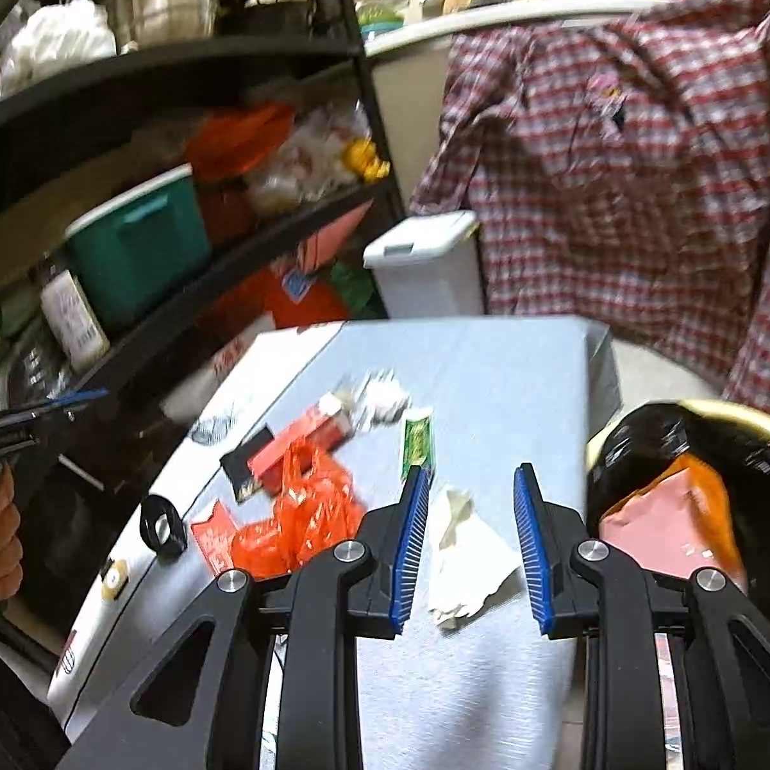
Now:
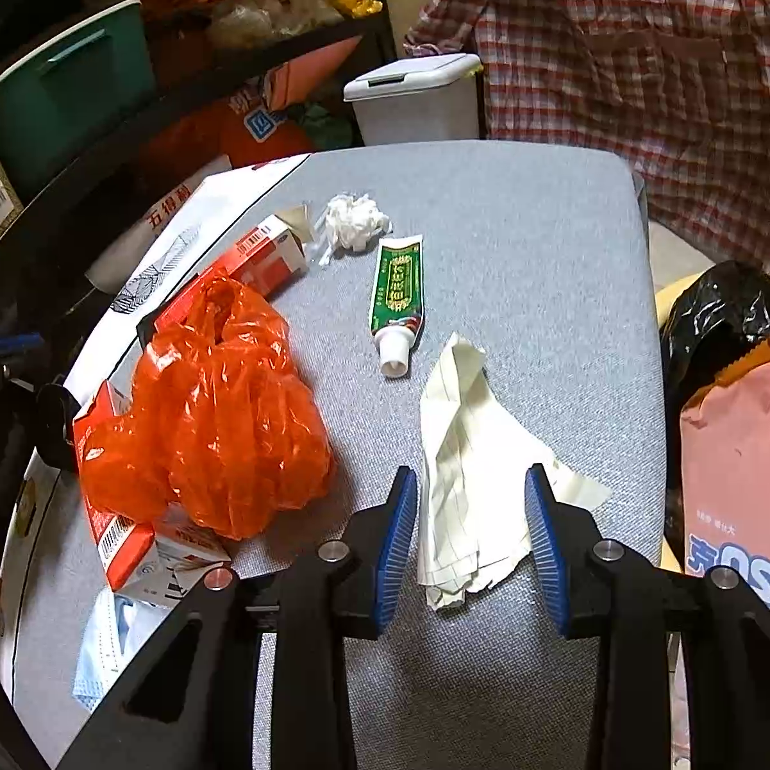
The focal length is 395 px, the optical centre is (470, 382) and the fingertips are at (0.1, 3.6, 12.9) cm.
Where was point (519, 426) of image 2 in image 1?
[492, 531]
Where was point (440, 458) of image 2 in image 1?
[440, 547]
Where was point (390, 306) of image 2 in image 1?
[412, 461]
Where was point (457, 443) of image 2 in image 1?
[451, 541]
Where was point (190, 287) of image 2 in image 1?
[267, 438]
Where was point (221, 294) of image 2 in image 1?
[301, 451]
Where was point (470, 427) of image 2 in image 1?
[459, 532]
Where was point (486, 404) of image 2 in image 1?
[470, 519]
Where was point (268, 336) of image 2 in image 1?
[339, 482]
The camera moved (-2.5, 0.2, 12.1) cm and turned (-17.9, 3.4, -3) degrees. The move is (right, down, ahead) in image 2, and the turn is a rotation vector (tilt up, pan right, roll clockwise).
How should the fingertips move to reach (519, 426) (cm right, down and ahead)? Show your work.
Same point in image 1: (492, 531)
Lens distortion: small
With the camera's turn undone = (492, 531) rotated by (17.9, -3.4, 3) degrees = (464, 401)
Shift in x = 464 - 519 = -55 px
Pixels from centre = 464 - 470 = -6 px
Depth = (focal length * move right - pixels from centre * move ahead) / shift = (395 * (-2.5) - (-6) * 12.1) / (-55) = (-987.5 - (-72.6)) / (-55) = -914.9 / (-55) = 16.6 cm
Right of the camera = (x - centre x) * depth / focal length = (519 - 470) * 16.6 / 395 = 2.1 cm
Down from the camera = (y - centre y) * depth / focal length = (426 - 382) * 16.6 / 395 = 1.8 cm
From the fingertips = (right, down, depth) - fingertips = (2.1, 1.8, 16.6) - (0.1, 3.6, 12.9) = (2.0, -1.8, 3.7) cm
Is that point where the fingertips would close? no
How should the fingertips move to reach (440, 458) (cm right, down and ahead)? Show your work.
Same point in image 1: (440, 547)
Lens distortion: too large to triangulate
Depth by eye ≈ 13.6 cm
Right of the camera = (x - centre x) * depth / focal length = (440 - 470) * 13.6 / 395 = -1.0 cm
Down from the camera = (y - centre y) * depth / focal length = (458 - 382) * 13.6 / 395 = 2.6 cm
From the fingertips = (right, down, depth) - fingertips = (-1.0, 2.6, 13.6) - (0.1, 3.6, 12.9) = (-1.1, -1.0, 0.7) cm
Is that point where the fingertips would close? maybe
